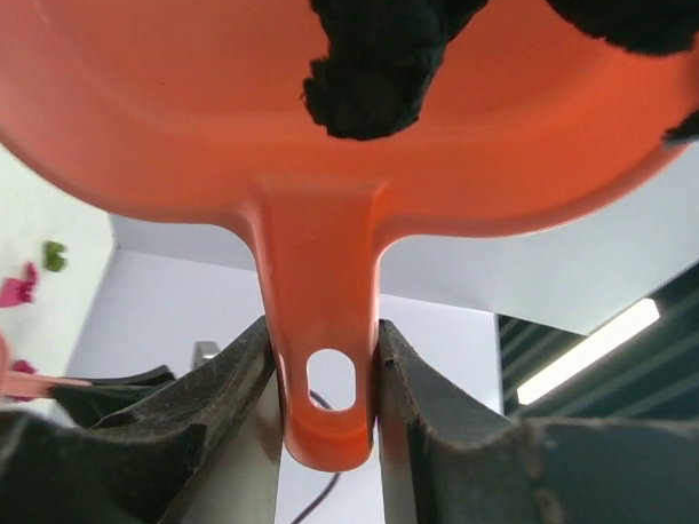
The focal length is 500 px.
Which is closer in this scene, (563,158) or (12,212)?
(563,158)

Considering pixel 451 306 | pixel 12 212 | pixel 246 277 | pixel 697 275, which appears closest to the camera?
pixel 12 212

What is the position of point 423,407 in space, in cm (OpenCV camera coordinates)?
(1.2, 2.3, 7.8)

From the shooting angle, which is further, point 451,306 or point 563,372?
point 563,372

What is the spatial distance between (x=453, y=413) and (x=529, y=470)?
1.77 inches

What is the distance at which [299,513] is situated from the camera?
0.89 m

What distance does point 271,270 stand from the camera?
101mm

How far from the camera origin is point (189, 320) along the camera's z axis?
1.06 meters

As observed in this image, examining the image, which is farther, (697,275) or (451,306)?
(697,275)

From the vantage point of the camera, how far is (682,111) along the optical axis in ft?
0.27

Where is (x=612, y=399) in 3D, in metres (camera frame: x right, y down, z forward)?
(1.489, 0.780, 2.787)

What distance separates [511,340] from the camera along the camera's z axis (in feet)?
11.16

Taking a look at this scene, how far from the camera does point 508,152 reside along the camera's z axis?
10.4 centimetres

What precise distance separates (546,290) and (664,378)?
183.2cm

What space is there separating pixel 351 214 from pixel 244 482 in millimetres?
53

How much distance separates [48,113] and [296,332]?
68 mm

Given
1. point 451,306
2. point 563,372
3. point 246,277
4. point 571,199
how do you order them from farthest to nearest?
point 563,372 → point 451,306 → point 246,277 → point 571,199

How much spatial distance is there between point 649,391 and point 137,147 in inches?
118.46

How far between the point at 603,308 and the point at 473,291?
1.018 feet

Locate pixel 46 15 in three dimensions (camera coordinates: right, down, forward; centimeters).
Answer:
(-6.1, -4.9, 9.8)

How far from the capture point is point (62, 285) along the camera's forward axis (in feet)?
2.66

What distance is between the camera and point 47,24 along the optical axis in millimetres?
98

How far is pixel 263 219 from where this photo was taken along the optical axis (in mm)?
96
